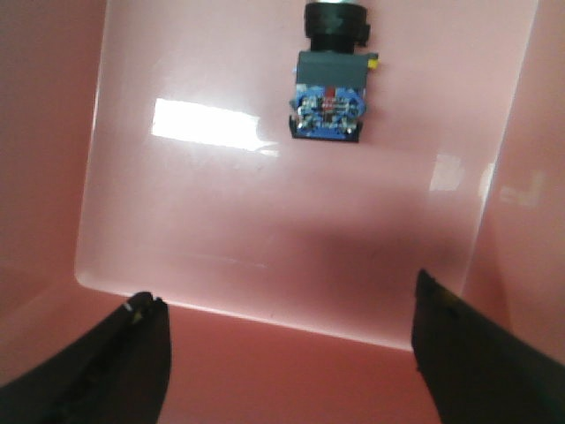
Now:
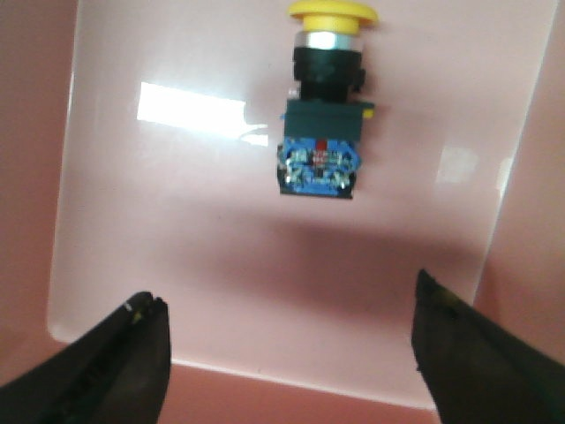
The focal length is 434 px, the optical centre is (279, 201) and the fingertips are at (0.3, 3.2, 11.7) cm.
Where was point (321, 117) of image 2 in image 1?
[330, 67]
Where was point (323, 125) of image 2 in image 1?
[332, 74]
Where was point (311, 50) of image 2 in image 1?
[321, 4]
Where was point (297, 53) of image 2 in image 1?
[309, 9]
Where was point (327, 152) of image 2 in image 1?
[335, 98]
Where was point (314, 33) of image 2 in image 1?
out of view
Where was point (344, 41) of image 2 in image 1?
out of view
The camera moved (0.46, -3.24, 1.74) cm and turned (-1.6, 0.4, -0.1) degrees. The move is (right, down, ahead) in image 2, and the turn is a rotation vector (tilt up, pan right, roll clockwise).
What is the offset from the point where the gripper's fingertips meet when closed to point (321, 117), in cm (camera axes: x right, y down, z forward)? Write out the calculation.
Same point in image 1: (330, 67)
Lens distortion: small
With the camera's turn undone = (330, 67) rotated by (1.6, -0.4, 0.1) degrees = (328, 54)
Parallax in y = 54 − 117 = -63 px
Pixels from centre = 54 − 201 = -147 px
Depth = (focal length × move down − pixels from centre × move ahead) / parallax = (434 × (-3.24) − (-147) × 1.74) / (-63) = (-1406.16 − (-255.78)) / (-63) = -1150.38 / (-63) = 18.3 cm
Right of the camera = (x − centre x) × depth / focal length = (321 − 279) × 18.3 / 434 = 1.8 cm
Down from the camera = (y − centre y) × depth / focal length = (117 − 201) × 18.3 / 434 = -3.5 cm
Offset = (right, down, depth) − fingertips = (1.8, -3.5, 18.3) − (0.3, 3.2, 11.7) = (1.5, -6.7, 6.6) cm
Would closing now pinch that exact spot? no
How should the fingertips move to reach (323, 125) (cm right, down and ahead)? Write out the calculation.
Same point in image 1: (332, 74)
Lens distortion: small
With the camera's turn undone = (332, 74) rotated by (1.6, -0.4, 0.1) degrees = (330, 61)
Parallax in y = 61 − 125 = -64 px
Pixels from centre = 61 − 201 = -140 px
Depth = (focal length × move down − pixels from centre × move ahead) / parallax = (434 × (-3.24) − (-140) × 1.74) / (-64) = (-1406.16 − (-243.6)) / (-64) = -1162.56 / (-64) = 18.2 cm
Right of the camera = (x − centre x) × depth / focal length = (323 − 279) × 18.2 / 434 = 1.8 cm
Down from the camera = (y − centre y) × depth / focal length = (125 − 201) × 18.2 / 434 = -3.2 cm
Offset = (right, down, depth) − fingertips = (1.8, -3.2, 18.2) − (0.3, 3.2, 11.7) = (1.5, -6.4, 6.5) cm
Would closing now pinch that exact spot? no
